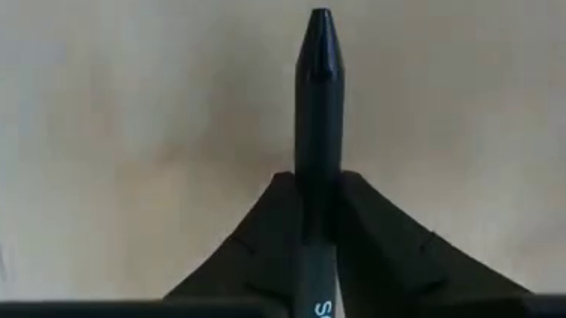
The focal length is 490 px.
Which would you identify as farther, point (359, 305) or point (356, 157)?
point (356, 157)

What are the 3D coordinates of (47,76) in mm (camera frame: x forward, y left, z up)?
(114, 56, 20)

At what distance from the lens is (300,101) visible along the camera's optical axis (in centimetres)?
9.6

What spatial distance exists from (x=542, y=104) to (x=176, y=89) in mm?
87

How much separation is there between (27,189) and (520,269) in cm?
12.8

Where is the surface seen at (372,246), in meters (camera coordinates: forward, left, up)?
(0.075, -0.013, -0.013)

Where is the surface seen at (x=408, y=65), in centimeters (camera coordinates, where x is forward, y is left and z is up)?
(11.2, -2.9, 2.2)

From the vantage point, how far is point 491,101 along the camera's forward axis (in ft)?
0.376

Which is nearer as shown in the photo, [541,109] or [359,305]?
[359,305]

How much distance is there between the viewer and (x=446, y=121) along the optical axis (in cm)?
11.6

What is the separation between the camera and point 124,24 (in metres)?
0.109

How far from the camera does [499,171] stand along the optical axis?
12.0 cm

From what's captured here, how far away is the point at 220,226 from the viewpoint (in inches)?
4.98

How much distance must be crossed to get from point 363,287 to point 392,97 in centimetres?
5.1

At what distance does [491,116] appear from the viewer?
11.6 centimetres

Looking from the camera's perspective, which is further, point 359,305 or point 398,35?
point 398,35

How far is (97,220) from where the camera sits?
12.6 cm

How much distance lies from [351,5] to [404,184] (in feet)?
0.149

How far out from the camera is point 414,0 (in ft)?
0.351

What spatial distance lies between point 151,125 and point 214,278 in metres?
0.064

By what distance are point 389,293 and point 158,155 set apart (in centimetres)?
7.1
